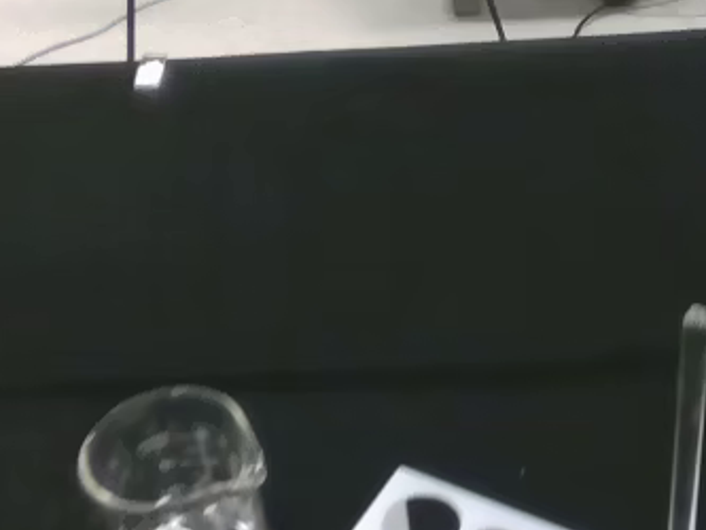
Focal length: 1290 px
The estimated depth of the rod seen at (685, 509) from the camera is 38.1 centimeters.
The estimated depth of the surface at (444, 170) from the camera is 83.4 centimeters.
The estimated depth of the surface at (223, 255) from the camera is 78.8 centimeters.
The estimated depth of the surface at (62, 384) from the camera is 71.3 centimeters.
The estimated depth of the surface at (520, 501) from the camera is 61.8 centimeters.
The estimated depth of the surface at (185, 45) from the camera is 249.7 centimeters.
